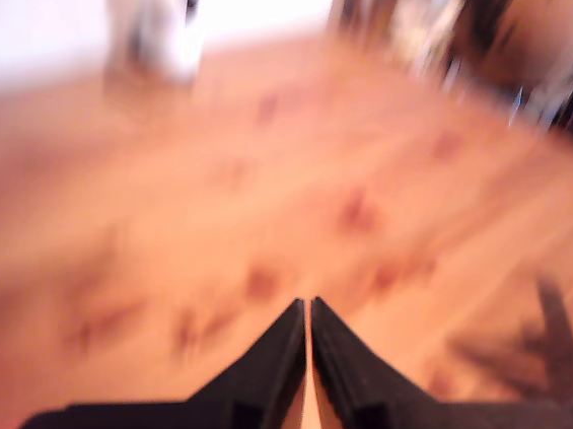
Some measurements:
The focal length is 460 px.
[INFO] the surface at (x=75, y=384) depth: 29.1 cm
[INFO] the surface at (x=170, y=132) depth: 51.3 cm
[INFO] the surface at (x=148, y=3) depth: 60.9 cm
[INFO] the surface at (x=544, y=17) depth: 73.2 cm
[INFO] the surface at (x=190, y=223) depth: 40.9 cm
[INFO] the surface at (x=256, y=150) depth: 50.4 cm
